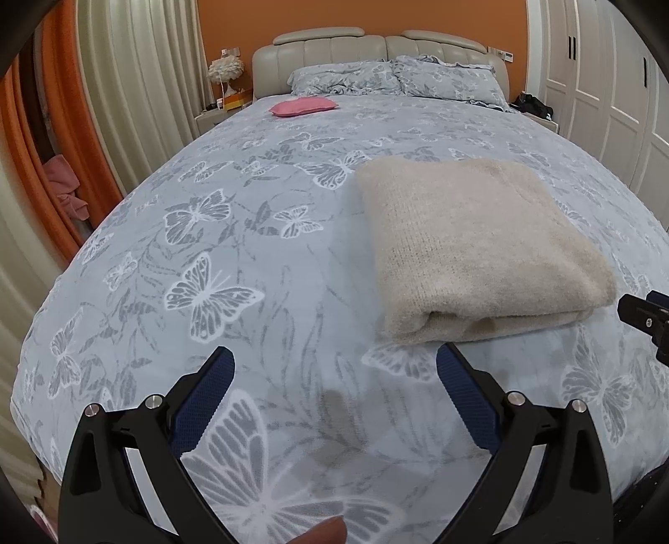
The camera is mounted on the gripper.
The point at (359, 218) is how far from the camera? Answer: 12.0 in
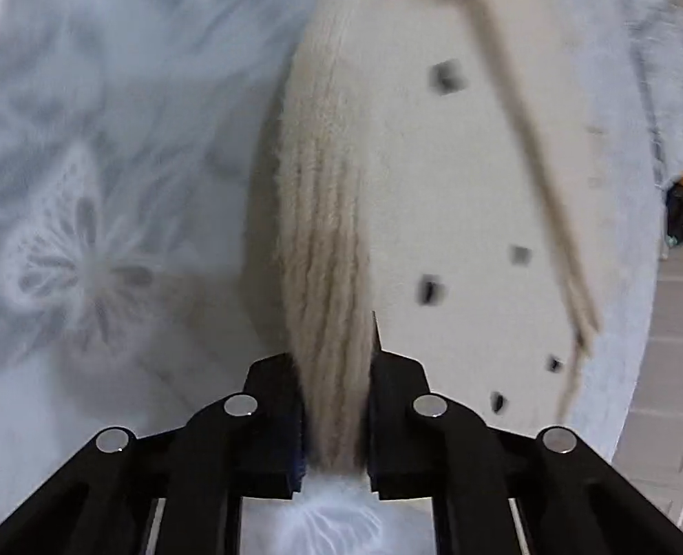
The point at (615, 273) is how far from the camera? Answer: 26.5 in
